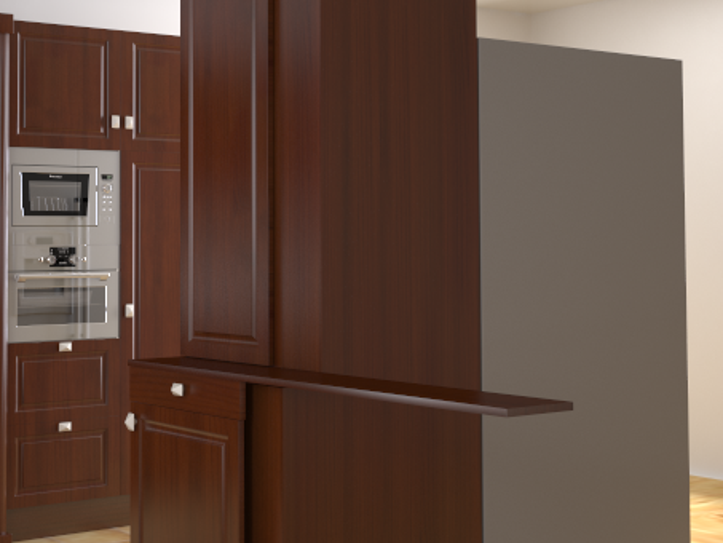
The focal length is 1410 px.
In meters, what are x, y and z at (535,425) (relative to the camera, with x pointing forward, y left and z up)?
(4.29, -0.53, -0.46)

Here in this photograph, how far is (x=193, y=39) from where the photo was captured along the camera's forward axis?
4313mm

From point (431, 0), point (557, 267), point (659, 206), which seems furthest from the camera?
point (659, 206)

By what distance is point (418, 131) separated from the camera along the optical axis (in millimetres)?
4004

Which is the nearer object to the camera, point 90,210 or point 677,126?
point 677,126

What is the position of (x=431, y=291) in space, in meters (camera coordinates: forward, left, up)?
(4.04, -0.20, -0.06)

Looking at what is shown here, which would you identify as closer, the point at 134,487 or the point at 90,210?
the point at 134,487

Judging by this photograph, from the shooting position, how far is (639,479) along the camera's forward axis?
4.57 meters

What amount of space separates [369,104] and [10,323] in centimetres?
222

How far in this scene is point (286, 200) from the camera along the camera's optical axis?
394 centimetres

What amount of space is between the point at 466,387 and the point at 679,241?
1026 mm

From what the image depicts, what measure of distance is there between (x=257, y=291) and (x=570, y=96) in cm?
117

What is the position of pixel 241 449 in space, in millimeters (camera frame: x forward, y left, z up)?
(3804, 318, -471)

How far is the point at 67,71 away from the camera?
5628 millimetres

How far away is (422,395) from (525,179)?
1.24 metres

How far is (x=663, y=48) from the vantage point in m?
7.16

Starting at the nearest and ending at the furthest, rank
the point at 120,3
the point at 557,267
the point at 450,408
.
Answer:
the point at 450,408, the point at 557,267, the point at 120,3

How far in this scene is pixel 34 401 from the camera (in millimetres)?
5572

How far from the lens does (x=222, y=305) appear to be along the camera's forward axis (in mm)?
4178

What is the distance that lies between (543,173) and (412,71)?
1.92ft

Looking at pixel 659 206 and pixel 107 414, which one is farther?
pixel 107 414

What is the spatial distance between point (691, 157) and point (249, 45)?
3591mm

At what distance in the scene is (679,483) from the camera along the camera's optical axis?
4679 millimetres
